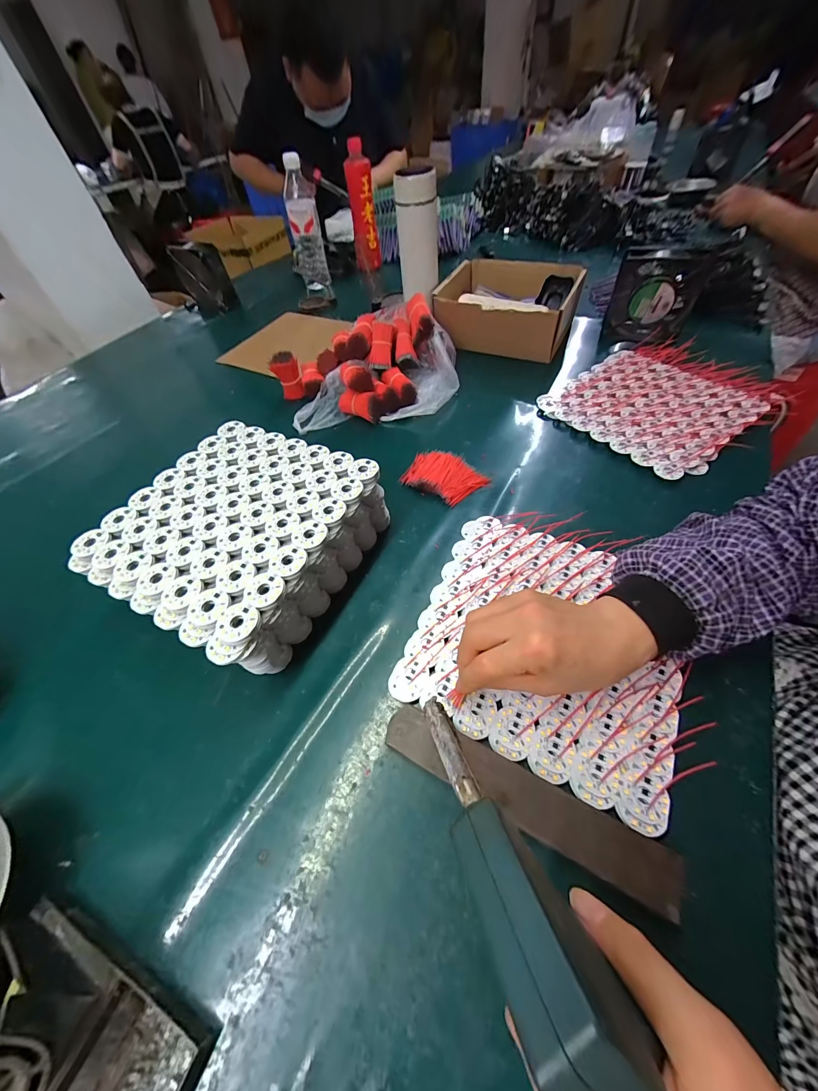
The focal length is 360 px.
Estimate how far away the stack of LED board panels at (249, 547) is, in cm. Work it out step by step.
Edge pixels: (363, 457), (210, 663)
Real span ≈ 27.1 cm
Apparent span = sqrt((363 - 210)^2 + (663 - 457)^2) = 257 px
Distance from the camera = focal length * real span / apparent span = 360 * 27.1 / 257 = 38.0 cm
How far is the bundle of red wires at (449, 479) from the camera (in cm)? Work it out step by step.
Edge pixels: (416, 456), (484, 487)
Real span ≈ 9.8 cm
Apparent span = sqrt((484 - 416)^2 + (487 - 456)^2) = 75 px
Distance from the camera = focal length * real span / apparent span = 360 * 9.8 / 75 = 47.0 cm
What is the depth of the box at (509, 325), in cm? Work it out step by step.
Edge pixels: (432, 301), (579, 301)
Real span ≈ 26.7 cm
Apparent span = 579 - 432 = 147 px
Distance from the camera = focal length * real span / apparent span = 360 * 26.7 / 147 = 65.4 cm
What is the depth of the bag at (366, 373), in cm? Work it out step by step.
Edge pixels: (293, 385), (455, 361)
Real span ≈ 26.7 cm
Apparent span = sqrt((455 - 293)^2 + (385 - 361)^2) = 164 px
Distance from the camera = focal length * real span / apparent span = 360 * 26.7 / 164 = 58.6 cm
